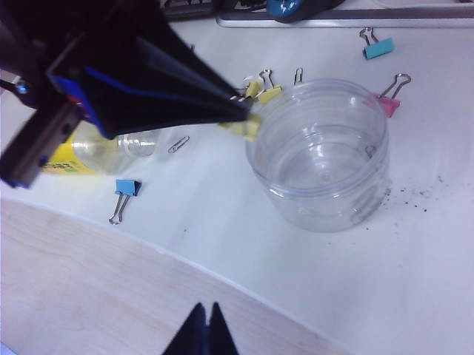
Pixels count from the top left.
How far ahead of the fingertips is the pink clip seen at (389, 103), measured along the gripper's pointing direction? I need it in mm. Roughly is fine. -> Roughly 226 millimetres.
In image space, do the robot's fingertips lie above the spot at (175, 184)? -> No.
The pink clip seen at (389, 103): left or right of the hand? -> Right.
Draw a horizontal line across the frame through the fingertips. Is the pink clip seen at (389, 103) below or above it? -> Above.
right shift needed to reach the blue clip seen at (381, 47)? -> Yes.
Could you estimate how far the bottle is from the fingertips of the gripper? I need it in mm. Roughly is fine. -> Roughly 300 millimetres.
